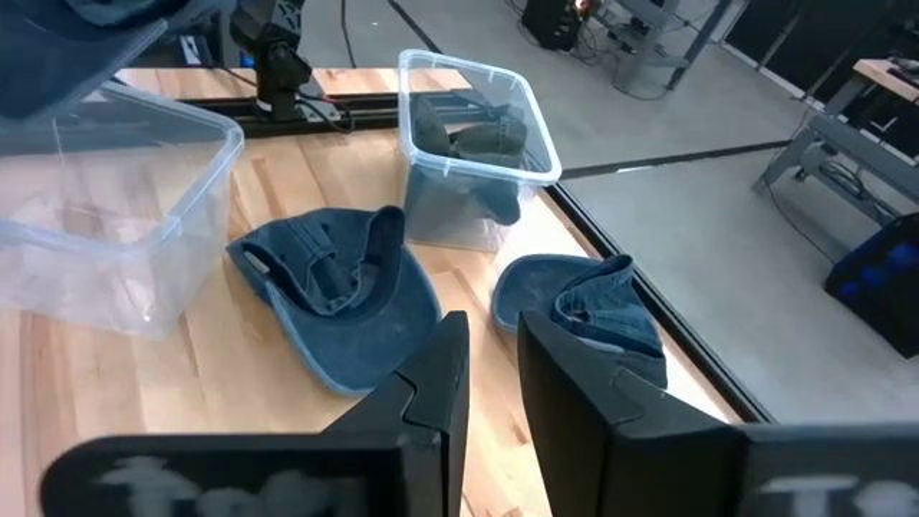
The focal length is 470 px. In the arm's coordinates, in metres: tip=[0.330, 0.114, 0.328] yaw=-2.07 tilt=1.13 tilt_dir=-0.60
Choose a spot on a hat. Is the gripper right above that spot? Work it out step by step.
Hat: pixel (326, 264)
Where the gripper would land: below the image
Error right in the image ≈ -0.092 m
Error up in the image ≈ 0.288 m
Image right, in the arm's axes = (cos(yaw), sin(yaw)) = (cos(-2.07), sin(-2.07)) = (-0.479, -0.878)
Image up, in the arm's axes = (-sin(yaw), cos(yaw)) = (0.878, -0.479)
Move = error right × image right + error up × image up = -0.092 × (-0.479, -0.878) + 0.288 × (0.878, -0.479) = (0.297, -0.057) m
Target = tip + move = (0.330, 0.114) + (0.297, -0.057) = (0.627, 0.057) m
Distance to move = √(0.297² + (-0.057)²) = 0.302 m
Lined up (within 0.02 m)? 0.302 ≥ 0.02, so no
